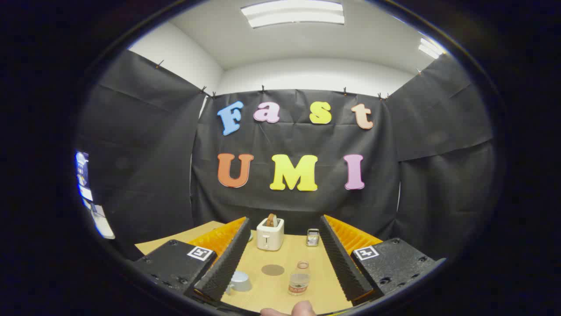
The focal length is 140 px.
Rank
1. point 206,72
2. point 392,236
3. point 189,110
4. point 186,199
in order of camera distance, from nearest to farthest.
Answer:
point 392,236 < point 186,199 < point 189,110 < point 206,72

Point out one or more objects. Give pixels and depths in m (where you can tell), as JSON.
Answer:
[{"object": "pale cup", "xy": [239, 281]}, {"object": "wooden table", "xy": [280, 292]}, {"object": "small clear bottle", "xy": [300, 279]}, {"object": "round brown coaster", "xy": [272, 270], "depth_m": 0.461}, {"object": "white toaster", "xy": [270, 234], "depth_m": 0.636}]

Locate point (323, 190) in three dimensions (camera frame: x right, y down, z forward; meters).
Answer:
(0.285, 0.224, 1.012)

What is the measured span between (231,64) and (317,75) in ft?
6.336

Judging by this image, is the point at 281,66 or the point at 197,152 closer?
the point at 197,152

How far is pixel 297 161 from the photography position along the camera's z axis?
3.699 feet

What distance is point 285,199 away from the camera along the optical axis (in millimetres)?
1030

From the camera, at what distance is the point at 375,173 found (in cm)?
99.8

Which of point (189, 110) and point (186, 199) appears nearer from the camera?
point (186, 199)

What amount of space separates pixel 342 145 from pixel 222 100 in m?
1.465

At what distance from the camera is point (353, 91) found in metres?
1.320

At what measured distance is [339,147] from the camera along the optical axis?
1114 mm

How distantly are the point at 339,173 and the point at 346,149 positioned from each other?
24.3 centimetres

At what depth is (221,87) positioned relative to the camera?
6.611 feet

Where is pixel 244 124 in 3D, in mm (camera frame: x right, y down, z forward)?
(-391, -429, 1312)

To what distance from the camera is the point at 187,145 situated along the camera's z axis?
118.7 cm

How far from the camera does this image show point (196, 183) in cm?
117.1

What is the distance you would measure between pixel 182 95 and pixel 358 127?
1858 mm
